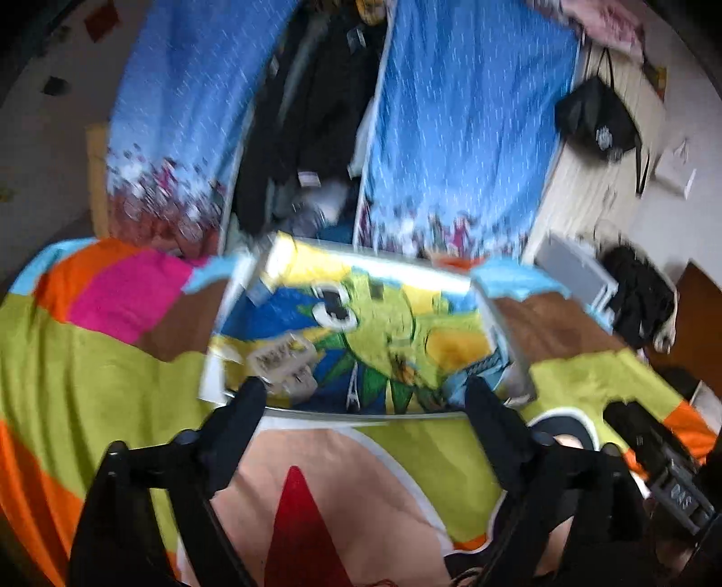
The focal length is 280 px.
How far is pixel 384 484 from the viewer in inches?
8.71

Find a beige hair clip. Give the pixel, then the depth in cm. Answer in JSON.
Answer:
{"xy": [282, 361], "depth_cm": 24.3}

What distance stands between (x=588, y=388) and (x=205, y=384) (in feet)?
1.827

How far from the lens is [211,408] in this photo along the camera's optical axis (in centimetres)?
22.4

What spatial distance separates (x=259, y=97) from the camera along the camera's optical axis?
618mm

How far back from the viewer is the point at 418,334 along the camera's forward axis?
35.8 cm

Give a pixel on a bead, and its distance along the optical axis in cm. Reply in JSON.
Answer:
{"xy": [403, 367], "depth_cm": 31.0}

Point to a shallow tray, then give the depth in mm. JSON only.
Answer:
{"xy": [374, 264], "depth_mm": 424}

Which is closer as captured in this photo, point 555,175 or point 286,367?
point 286,367

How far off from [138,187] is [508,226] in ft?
4.507

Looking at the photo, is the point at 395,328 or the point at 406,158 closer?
the point at 395,328

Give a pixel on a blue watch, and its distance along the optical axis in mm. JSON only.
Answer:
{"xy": [485, 370], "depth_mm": 263}

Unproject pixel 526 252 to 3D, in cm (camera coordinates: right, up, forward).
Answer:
(69.0, 21.9, 100.6)

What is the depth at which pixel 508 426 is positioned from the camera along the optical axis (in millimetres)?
74

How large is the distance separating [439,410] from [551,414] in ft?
0.668

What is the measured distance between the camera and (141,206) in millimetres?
758

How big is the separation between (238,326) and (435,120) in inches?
32.39

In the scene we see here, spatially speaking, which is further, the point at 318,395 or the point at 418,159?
the point at 418,159

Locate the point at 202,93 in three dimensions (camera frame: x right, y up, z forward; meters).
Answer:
(-0.499, 0.656, 0.562)

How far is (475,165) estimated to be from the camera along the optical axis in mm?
768

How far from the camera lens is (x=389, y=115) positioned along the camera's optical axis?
0.671 m
